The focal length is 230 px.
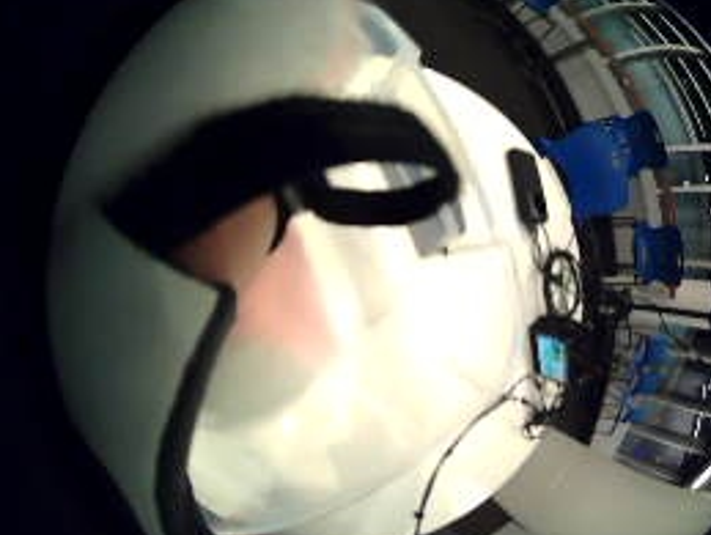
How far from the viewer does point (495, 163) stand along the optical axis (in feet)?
1.00

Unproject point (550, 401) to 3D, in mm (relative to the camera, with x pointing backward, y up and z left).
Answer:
(-341, -347, -466)

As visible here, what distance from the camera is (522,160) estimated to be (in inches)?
11.73

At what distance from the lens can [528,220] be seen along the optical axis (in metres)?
0.30

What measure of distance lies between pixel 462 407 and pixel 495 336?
0.446ft

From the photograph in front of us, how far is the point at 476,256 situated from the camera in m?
0.30

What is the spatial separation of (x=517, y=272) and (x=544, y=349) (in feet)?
0.53

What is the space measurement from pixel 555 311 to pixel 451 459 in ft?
1.19

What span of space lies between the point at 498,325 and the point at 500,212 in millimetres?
190

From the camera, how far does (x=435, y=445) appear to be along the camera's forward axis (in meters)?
0.29

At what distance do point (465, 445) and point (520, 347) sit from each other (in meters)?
0.23

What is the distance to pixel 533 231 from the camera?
1.044ft

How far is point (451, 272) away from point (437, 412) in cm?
22.3

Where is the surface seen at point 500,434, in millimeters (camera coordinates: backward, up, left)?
(-322, -371, -293)

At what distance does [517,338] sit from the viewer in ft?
1.05

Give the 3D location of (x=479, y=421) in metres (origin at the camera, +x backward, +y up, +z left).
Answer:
(-0.304, -0.287, -0.211)

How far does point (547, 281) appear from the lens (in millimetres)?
308

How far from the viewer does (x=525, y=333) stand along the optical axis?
1.069 feet
